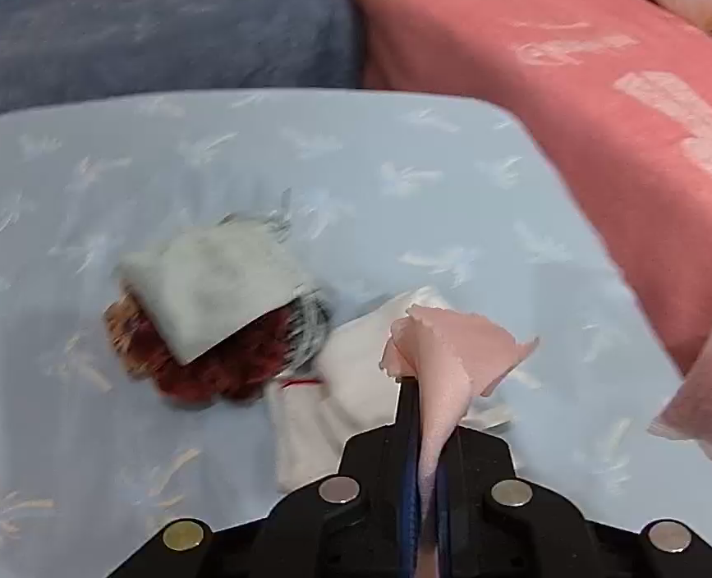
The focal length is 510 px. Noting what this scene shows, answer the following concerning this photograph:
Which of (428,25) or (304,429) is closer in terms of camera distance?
(304,429)

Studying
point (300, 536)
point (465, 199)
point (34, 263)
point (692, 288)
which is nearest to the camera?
point (300, 536)

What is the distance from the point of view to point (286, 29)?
0.643 meters

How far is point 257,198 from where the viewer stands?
36.3 centimetres

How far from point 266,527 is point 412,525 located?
0.023m

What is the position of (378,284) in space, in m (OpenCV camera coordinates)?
(0.015, -0.003, 0.330)

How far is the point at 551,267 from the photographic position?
14.24 inches

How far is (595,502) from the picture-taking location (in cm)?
24.7

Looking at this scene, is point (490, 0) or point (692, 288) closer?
point (692, 288)

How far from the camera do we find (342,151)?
0.410 meters

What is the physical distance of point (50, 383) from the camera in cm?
25.4

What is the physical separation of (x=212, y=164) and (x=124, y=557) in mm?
286

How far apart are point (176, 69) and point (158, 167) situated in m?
0.272

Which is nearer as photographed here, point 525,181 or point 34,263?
point 34,263

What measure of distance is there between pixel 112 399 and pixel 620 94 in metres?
0.553

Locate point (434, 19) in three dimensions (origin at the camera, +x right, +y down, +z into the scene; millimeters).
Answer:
(91, -344, 574)

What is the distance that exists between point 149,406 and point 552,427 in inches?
9.10

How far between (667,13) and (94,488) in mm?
1204

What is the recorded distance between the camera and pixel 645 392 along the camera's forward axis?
0.298 metres

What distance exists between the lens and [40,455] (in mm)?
228

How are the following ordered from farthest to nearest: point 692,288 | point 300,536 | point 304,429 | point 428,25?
point 428,25
point 692,288
point 304,429
point 300,536

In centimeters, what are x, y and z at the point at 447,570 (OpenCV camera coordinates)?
(1.3, 4.3, 6.8)

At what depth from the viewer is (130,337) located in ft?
0.855
